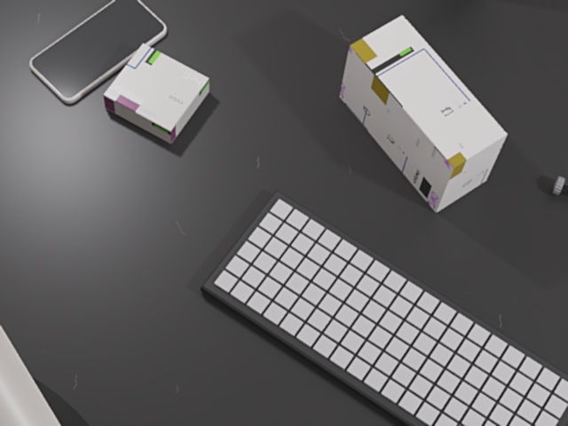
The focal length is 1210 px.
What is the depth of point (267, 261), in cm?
117.3
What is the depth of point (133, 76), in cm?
124.3
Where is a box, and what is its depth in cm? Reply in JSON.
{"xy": [420, 113], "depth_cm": 116.3}
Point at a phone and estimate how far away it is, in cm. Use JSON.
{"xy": [97, 48], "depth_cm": 127.8}
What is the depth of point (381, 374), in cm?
112.9
